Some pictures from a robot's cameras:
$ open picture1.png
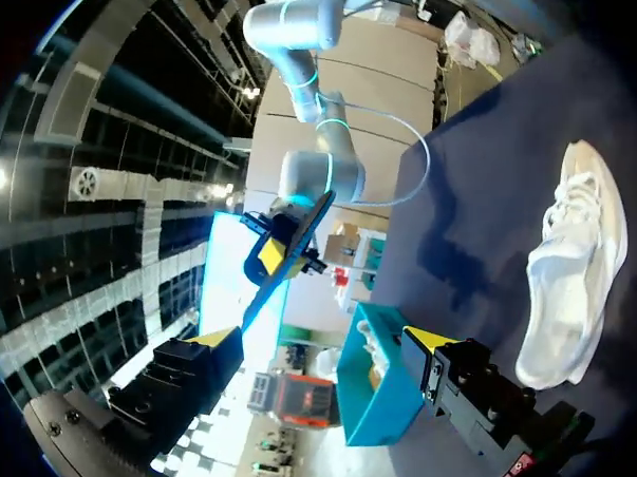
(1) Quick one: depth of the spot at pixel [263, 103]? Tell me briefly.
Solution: The spot at pixel [263, 103] sits about 1.93 m away.
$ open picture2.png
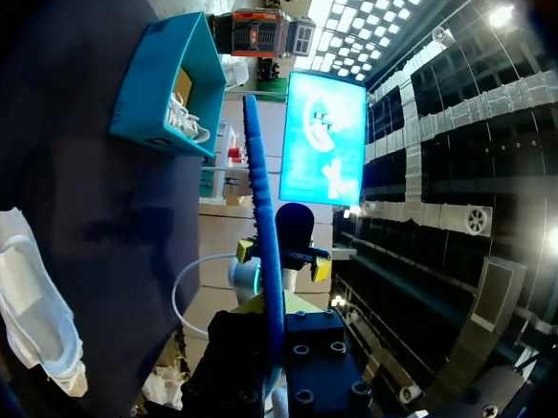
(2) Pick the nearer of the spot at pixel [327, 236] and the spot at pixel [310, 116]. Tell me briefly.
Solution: Looks like the spot at pixel [310, 116].
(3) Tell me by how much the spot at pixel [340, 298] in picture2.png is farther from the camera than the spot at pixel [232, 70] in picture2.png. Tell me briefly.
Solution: Estimated 5.15 m.
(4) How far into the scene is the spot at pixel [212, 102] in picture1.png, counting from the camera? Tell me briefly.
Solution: Approximately 4.74 m.
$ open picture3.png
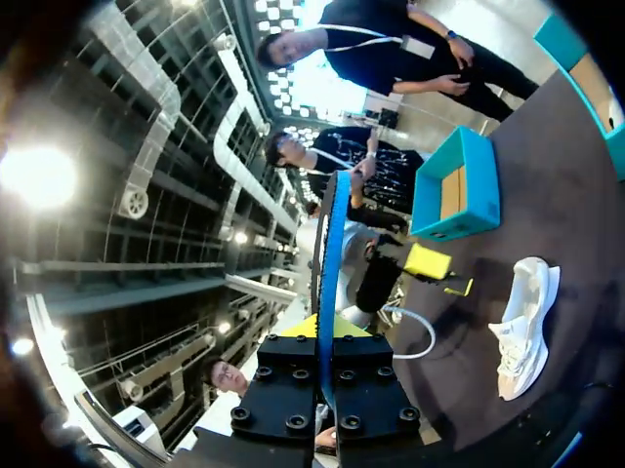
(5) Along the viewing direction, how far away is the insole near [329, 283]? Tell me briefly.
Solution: Close to 0.08 m.
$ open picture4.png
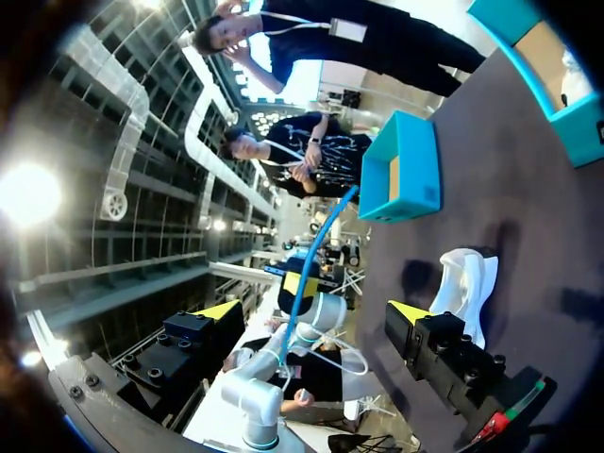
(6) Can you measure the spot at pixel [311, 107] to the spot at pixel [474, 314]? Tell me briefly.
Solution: Best guess: 7.26 m.
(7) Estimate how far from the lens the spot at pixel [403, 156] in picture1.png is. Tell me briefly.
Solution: About 0.95 m from the camera.
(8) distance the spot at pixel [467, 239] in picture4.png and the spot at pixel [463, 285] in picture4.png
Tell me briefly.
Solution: That's roughly 0.11 m.
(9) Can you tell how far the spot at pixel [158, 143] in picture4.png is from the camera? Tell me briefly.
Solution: 2.97 m from the camera.
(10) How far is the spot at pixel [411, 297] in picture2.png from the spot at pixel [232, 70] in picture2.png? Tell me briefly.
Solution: Estimated: 5.41 m.
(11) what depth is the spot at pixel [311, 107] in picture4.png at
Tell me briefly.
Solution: 5.94 m from the camera.
